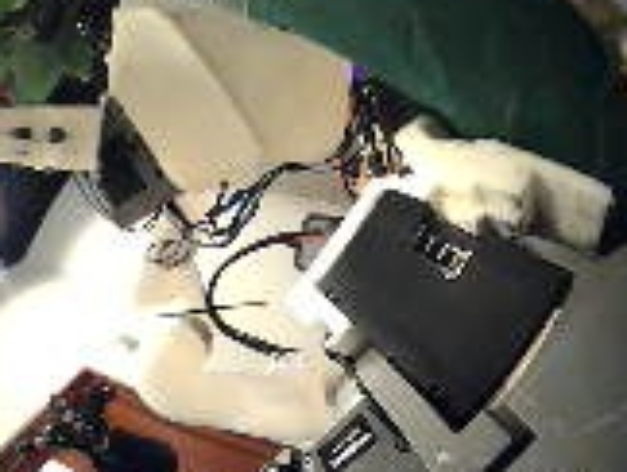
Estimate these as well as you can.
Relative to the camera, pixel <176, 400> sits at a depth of 329 mm.
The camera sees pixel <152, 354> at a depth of 343 mm.
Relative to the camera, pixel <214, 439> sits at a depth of 1289 mm.
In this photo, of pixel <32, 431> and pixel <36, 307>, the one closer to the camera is pixel <32, 431>.
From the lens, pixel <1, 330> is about 1090 mm away.
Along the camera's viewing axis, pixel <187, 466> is 1127 mm out.
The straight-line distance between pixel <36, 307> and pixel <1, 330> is 325 mm.
